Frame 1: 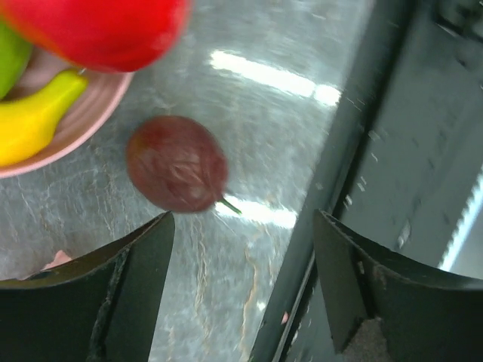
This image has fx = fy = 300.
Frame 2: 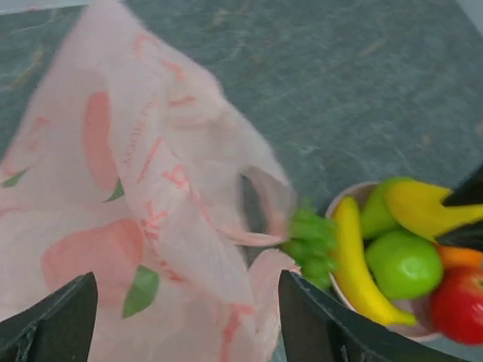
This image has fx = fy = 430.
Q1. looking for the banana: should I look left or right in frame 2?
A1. Right.

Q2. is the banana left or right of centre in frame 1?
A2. Left.

